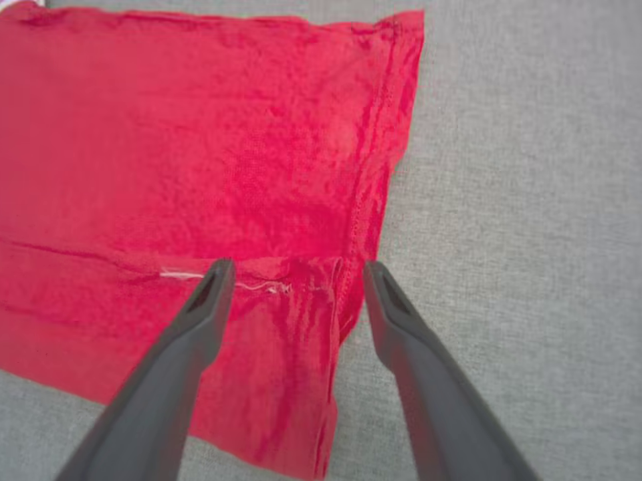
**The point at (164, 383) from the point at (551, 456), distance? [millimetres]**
160 millimetres

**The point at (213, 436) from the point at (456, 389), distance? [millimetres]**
124 millimetres

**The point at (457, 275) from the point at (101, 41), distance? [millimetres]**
270 millimetres

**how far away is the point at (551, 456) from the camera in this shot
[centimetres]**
14.1 centimetres

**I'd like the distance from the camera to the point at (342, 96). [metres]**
0.184 metres

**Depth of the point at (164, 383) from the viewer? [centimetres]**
6.2 centimetres

